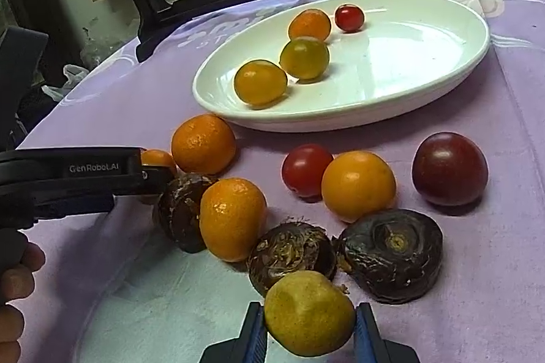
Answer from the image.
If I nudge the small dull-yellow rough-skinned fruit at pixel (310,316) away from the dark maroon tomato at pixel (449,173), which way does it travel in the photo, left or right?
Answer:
left
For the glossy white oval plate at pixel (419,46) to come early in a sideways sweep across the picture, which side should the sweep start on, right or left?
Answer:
right
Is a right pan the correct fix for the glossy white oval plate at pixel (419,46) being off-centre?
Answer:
yes
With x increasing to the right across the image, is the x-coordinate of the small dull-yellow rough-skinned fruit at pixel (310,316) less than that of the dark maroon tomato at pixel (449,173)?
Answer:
yes
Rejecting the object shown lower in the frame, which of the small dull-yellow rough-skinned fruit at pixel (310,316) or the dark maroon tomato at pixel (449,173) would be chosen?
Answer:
the dark maroon tomato
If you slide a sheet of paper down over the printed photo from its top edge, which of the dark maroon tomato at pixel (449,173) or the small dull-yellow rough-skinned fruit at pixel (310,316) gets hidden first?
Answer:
the dark maroon tomato
